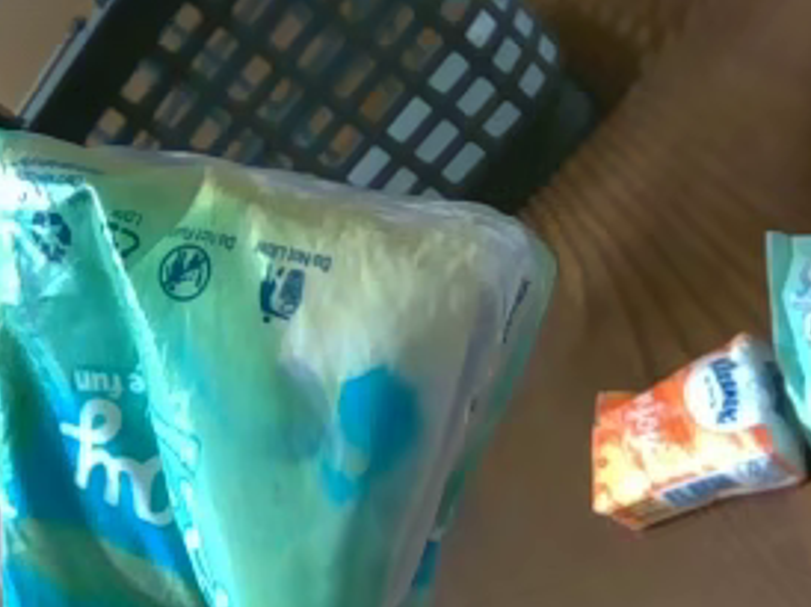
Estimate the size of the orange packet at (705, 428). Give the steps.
Actual size: about 7.2 cm
Edges: (594, 465), (782, 404)
Size in the image = sqrt((782 - 594)^2 + (465 - 404)^2) = 198 px
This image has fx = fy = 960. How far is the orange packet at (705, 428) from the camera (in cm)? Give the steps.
Distance from the camera = focal length * actual size / size in the image = 960 * 7.2 / 198 = 34.9 cm
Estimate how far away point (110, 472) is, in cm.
9.5
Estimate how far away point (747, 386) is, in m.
0.33
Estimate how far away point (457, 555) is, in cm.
46.5
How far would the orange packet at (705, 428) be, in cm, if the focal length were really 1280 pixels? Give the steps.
Distance from the camera = focal length * actual size / size in the image = 1280 * 7.2 / 198 = 46.5 cm
